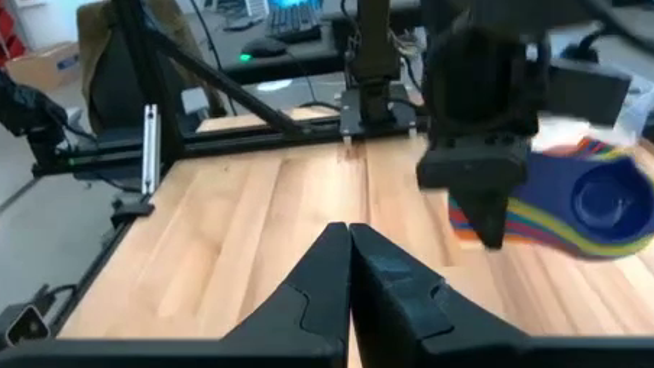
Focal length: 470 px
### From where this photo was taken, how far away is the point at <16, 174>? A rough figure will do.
Roughly 3.1 m from the viewpoint.

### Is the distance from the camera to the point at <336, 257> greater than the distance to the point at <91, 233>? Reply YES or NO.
NO

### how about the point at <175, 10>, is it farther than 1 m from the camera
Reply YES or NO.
YES

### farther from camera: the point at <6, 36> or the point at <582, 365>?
Looks like the point at <6, 36>.

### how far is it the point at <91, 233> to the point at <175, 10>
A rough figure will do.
It comes to 1.2 m.

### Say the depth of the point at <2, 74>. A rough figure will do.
It's roughly 0.7 m from the lens.

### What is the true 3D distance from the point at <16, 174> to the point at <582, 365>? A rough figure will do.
Around 3.8 m, point to point.

